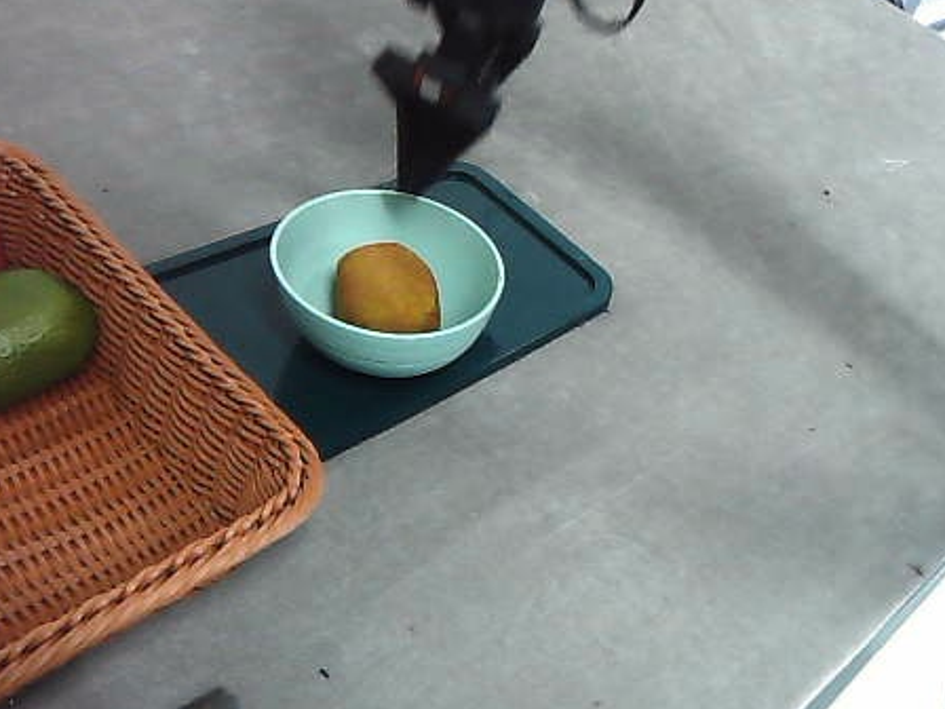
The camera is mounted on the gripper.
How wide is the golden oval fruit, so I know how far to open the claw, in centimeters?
5.5 centimetres
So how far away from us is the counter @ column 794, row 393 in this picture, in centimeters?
60.3 centimetres
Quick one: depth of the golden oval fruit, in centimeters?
51.2 centimetres
